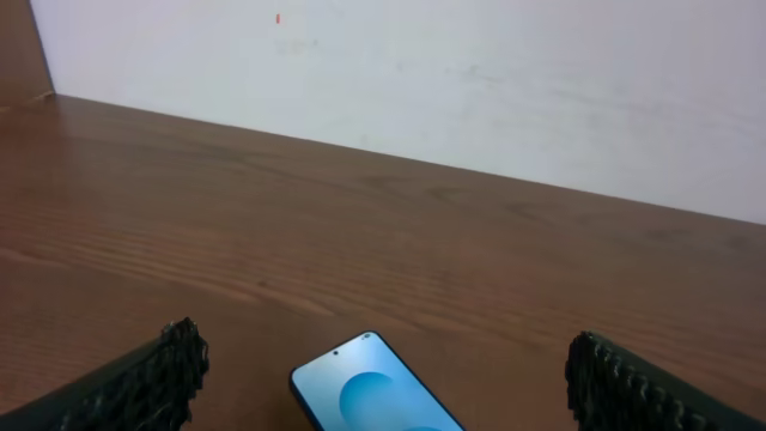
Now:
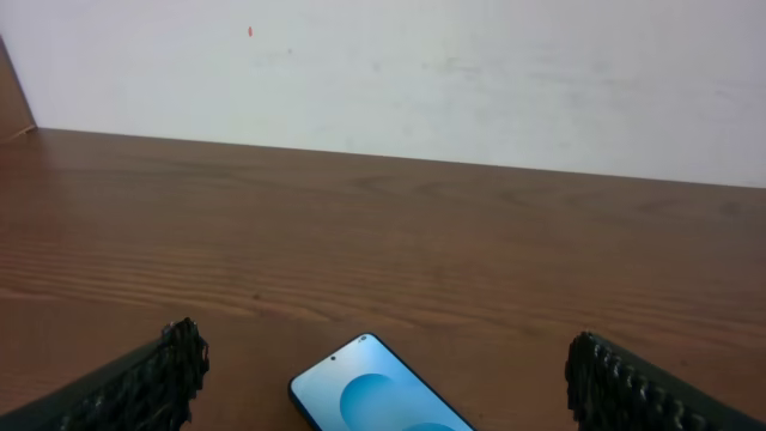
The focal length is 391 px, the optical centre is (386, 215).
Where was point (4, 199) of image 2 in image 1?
[17, 162]
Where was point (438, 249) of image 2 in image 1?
[445, 255]
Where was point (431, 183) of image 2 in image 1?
[442, 188]
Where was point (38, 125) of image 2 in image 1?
[57, 91]
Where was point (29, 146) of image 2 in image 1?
[46, 112]
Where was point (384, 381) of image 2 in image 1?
[385, 380]
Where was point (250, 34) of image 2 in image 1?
[277, 21]
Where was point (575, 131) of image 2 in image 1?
[589, 150]
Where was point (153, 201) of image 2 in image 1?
[165, 179]
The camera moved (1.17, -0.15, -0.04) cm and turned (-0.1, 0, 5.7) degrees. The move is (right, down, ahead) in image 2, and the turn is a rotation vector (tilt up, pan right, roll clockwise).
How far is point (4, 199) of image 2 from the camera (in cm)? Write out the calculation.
Match in image 1: (17, 162)
Lens distortion: small
Corrected for the turn = (17, 162) rotated by (0.1, 0, -5.7) degrees = (13, 198)
Shift in x = 13 - 4 = 9 px, too small to triangulate
Depth ≈ 43.0 cm
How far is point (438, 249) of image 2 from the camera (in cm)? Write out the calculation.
Match in image 1: (445, 255)
Lens distortion: small
Corrected for the turn = (445, 255) rotated by (0.1, 0, -5.7) degrees = (449, 248)
Shift in x = 449 - 438 = 11 px
Pixels from centre = 449 - 386 = 63 px
Depth = (focal length · move right - pixels from centre · move ahead) / shift = (391 · 1.17 - 63 · (-0.04)) / 11 = (457.47 - (-2.52)) / 11 = 459.99 / 11 = 41.8 cm
